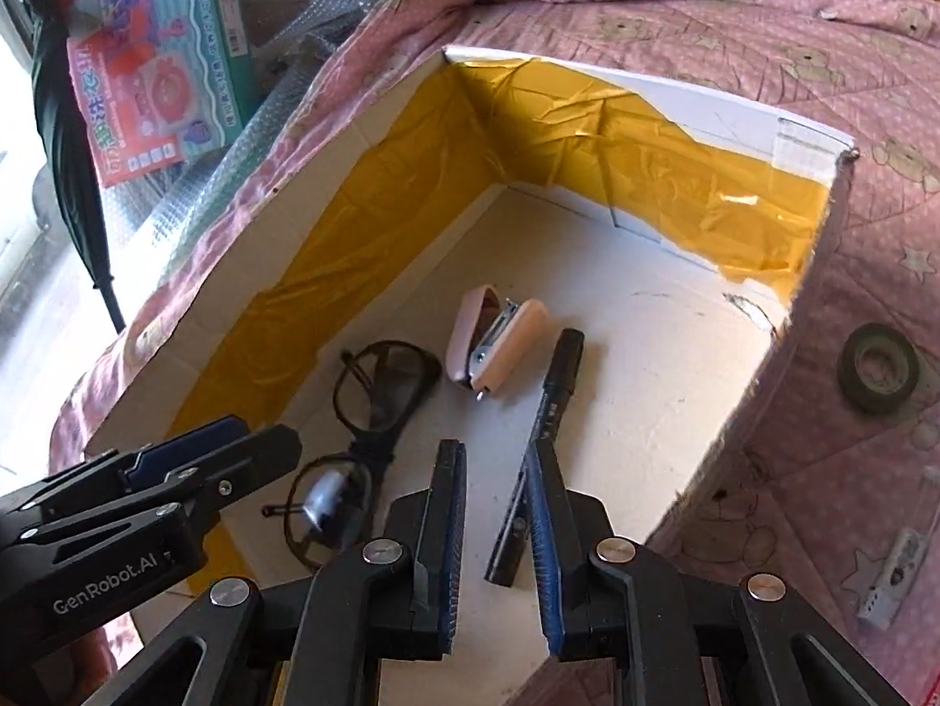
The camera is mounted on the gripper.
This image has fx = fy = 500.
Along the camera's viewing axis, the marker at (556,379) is 25 centimeters out.
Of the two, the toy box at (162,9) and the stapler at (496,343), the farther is the toy box.
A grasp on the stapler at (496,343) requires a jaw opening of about 4 centimeters.
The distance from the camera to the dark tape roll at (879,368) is 20 centimeters.
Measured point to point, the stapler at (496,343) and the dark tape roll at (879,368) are 21 centimeters apart.
